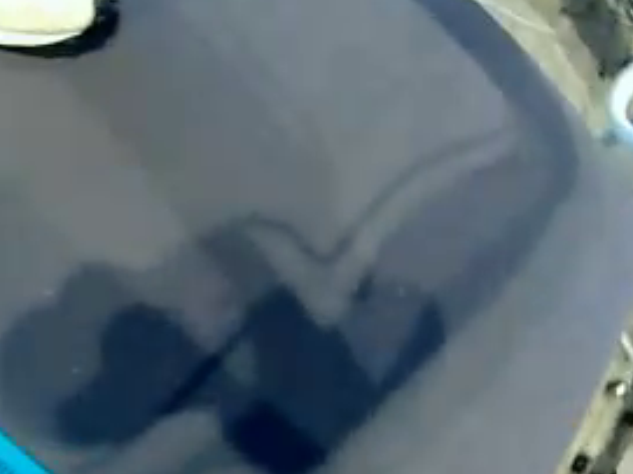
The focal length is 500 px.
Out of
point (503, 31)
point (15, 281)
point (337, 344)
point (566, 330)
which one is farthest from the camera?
point (503, 31)

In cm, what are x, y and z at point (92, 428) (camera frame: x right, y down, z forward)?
(-15.5, 13.4, 30.2)

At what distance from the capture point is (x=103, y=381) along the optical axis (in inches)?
12.29

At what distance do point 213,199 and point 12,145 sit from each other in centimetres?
16.1

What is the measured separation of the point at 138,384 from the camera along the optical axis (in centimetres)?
32.1

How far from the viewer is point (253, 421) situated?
34.6 centimetres

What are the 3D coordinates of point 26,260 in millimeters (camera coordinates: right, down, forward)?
(-204, 11, 308)

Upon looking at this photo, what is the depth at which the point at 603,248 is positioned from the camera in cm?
53.0

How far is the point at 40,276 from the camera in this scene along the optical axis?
310mm

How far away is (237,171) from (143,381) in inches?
6.83

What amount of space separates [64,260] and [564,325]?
1.585ft

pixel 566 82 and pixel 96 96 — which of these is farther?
pixel 566 82

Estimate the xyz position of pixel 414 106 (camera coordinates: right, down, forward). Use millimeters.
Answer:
(97, -124, 453)

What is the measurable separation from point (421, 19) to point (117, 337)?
1.406 ft

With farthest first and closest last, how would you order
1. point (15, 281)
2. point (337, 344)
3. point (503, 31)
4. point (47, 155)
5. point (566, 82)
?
point (566, 82) → point (503, 31) → point (337, 344) → point (47, 155) → point (15, 281)

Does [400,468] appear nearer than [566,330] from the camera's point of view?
Yes

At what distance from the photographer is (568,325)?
19.07 inches

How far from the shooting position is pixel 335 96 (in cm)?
42.3

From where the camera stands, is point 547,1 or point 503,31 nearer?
point 503,31

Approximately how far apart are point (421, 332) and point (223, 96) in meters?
0.252

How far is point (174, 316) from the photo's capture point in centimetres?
33.9

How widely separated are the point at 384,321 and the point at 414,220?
92 millimetres

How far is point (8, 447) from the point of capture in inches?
10.39
